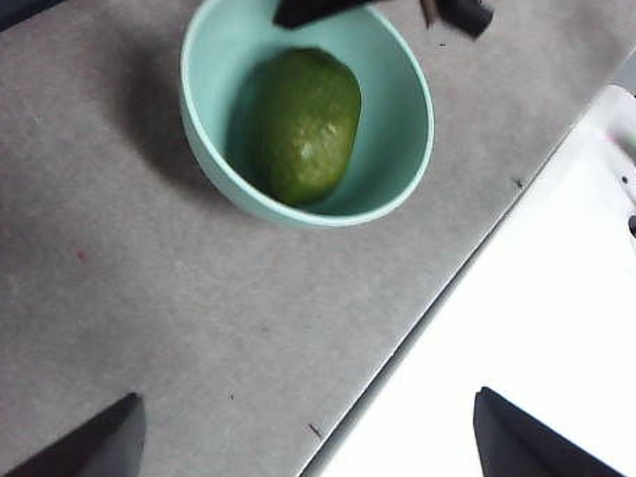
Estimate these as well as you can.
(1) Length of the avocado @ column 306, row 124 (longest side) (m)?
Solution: 0.079 meters
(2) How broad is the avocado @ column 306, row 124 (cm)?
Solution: 5.1 centimeters
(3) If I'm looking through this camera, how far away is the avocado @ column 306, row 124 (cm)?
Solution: 30.7 centimeters
